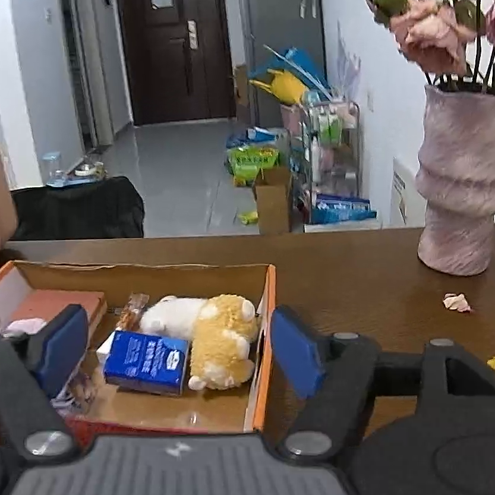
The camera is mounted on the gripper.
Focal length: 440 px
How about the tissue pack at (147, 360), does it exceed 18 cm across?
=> No
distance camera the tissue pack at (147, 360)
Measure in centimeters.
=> 39.8
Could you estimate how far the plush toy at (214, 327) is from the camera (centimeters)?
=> 40.5
